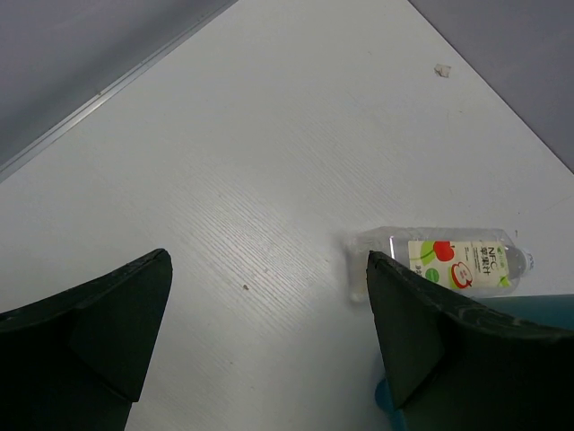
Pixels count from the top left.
Q: Let me know the depth of the spot at 208,60.
A: 42.4 cm.
Q: Which is the far one, the spot at 231,23 or the bin at pixel 538,306?
A: The spot at 231,23.
Q: How long would a straight line from the spot at 538,302 to the bin at pixel 538,306 be?
A: 0.8 cm.
Q: If I'm looking through this camera, how far away is the spot at 475,115?
A: 52.9 cm.
